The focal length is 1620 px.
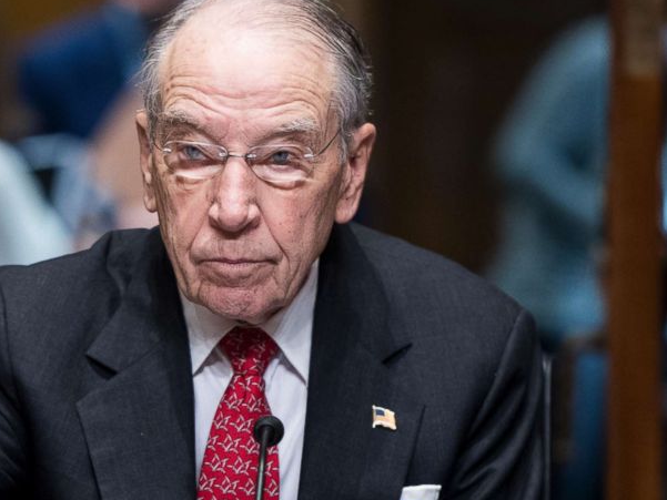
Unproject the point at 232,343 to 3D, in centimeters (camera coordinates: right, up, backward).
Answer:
(-14, -13, -226)

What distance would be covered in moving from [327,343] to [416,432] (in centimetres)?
18

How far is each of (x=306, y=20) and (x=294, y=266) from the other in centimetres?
33

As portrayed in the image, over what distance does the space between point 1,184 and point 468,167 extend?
10.7 ft

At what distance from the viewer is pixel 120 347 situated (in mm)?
2218

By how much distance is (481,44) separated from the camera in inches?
285

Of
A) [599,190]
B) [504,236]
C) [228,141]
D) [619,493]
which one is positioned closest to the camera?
[228,141]

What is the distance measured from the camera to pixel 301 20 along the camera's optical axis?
213cm

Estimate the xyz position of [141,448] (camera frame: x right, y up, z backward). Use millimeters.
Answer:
(-256, -265, -2143)

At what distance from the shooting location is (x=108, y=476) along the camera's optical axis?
212 centimetres

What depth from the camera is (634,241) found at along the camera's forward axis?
3.62 meters

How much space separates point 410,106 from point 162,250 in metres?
5.00

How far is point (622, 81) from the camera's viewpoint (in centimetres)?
362

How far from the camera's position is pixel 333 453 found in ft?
7.08

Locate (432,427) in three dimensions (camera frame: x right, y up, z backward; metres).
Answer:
(0.13, -0.24, -2.21)

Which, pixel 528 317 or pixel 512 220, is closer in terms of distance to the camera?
pixel 528 317

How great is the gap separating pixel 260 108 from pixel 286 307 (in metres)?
0.34

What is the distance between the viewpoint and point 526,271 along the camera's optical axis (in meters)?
5.98

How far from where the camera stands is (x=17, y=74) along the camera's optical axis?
19.7 ft

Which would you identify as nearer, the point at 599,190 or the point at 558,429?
the point at 558,429

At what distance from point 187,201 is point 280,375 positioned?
31 centimetres

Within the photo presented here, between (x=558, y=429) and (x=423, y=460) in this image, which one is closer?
(x=423, y=460)

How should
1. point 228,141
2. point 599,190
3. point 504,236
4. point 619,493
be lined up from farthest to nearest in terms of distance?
point 504,236 > point 599,190 > point 619,493 > point 228,141
